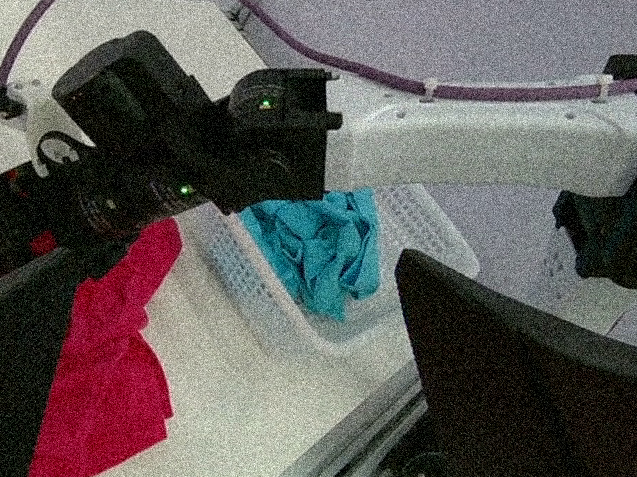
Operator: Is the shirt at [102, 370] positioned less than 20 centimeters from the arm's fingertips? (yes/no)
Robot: no
